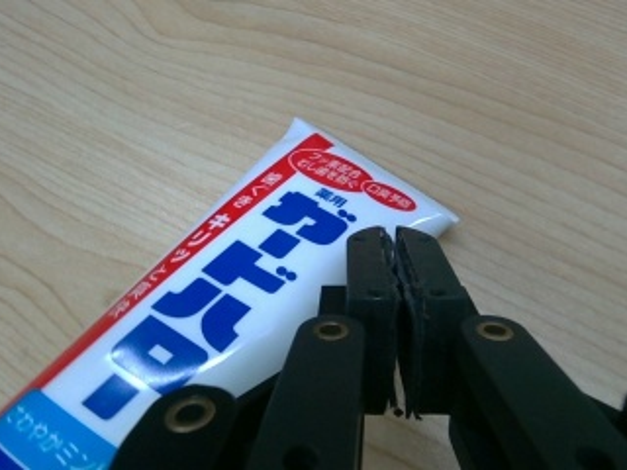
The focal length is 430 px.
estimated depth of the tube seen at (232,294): 10.8 cm.
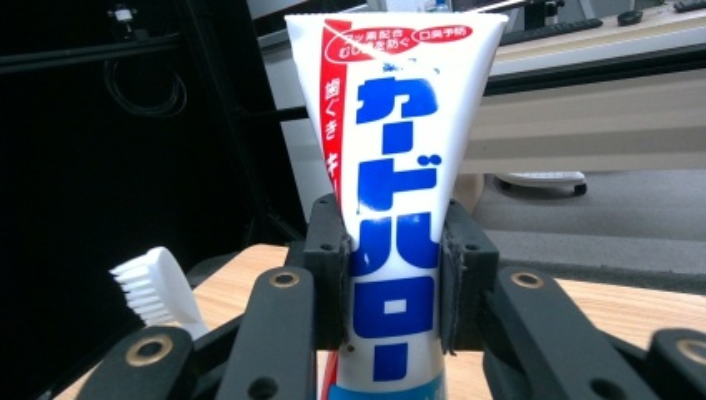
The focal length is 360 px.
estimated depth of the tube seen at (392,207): 8.3 cm.
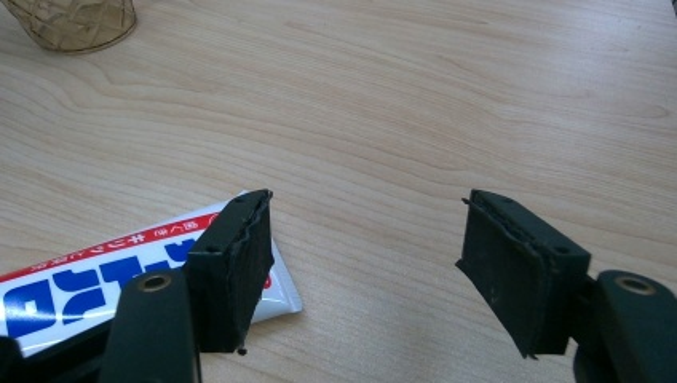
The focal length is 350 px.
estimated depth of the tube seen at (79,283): 11.5 cm.
